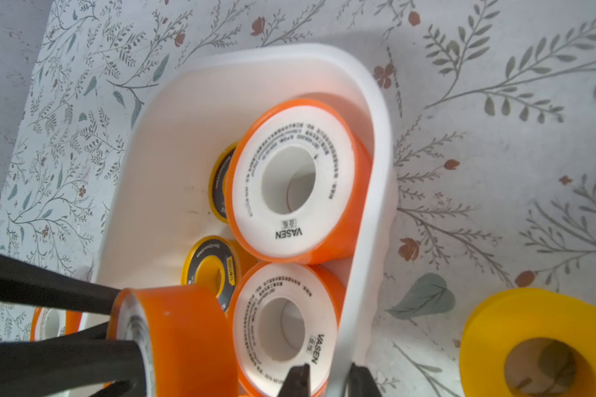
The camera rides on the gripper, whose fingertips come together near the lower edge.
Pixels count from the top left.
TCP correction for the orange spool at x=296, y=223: left by 1 cm; up by 3 cm
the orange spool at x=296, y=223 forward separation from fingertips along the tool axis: 5 cm
